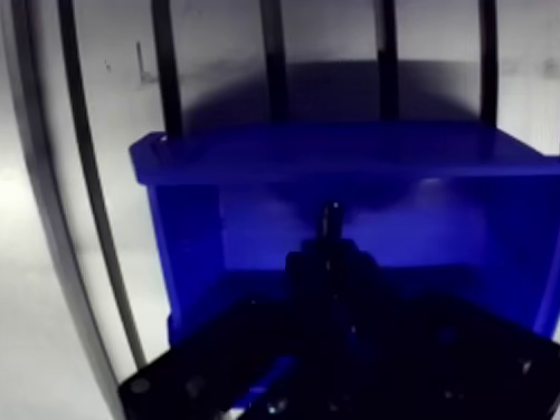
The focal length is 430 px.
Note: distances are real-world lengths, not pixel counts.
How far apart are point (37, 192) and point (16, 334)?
11.5 cm

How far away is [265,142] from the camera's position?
15.6 cm

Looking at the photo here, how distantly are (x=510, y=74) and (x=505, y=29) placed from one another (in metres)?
0.021

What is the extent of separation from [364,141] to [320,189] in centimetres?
5.4

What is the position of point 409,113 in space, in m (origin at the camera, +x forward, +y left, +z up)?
(0.187, -0.060, 0.044)

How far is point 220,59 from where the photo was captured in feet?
0.600

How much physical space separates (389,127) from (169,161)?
0.298 feet

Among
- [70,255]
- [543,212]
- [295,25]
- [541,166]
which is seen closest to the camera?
[541,166]

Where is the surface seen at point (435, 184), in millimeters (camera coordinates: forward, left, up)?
(198, -75, 12)

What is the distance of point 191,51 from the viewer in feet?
0.596

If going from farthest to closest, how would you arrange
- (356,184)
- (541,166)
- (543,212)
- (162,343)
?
(162,343) → (356,184) → (543,212) → (541,166)

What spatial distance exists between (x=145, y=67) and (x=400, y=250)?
153 millimetres

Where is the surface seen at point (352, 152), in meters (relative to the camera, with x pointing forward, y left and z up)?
(0.136, -0.023, 0.018)

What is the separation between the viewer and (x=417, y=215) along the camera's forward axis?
20.4 centimetres

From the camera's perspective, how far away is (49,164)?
208mm

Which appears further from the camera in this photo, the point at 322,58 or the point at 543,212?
the point at 322,58

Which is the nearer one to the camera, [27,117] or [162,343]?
[27,117]

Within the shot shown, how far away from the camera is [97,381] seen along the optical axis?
25.4cm

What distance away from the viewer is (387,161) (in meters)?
0.124

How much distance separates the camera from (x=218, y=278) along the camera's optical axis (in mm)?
216

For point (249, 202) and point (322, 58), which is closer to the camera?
point (322, 58)

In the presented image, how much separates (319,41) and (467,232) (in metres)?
0.120

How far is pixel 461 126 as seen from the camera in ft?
0.582
